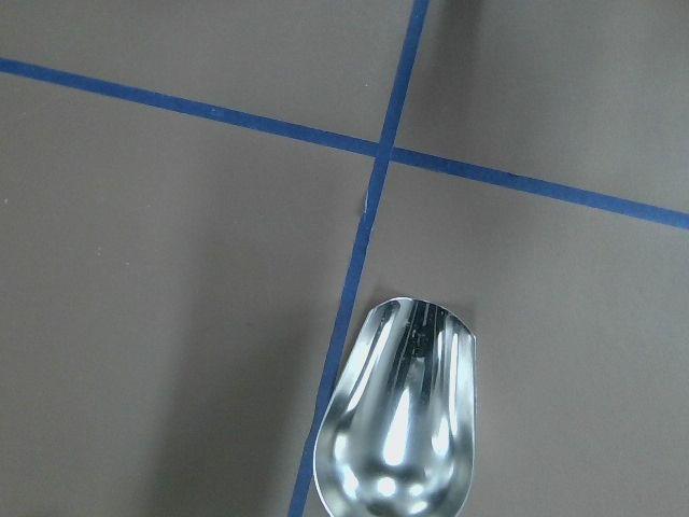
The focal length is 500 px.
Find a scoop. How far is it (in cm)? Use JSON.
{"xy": [393, 455], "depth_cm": 31.8}
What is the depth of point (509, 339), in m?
0.336
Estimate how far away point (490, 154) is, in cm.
33.6
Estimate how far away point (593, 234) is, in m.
0.332
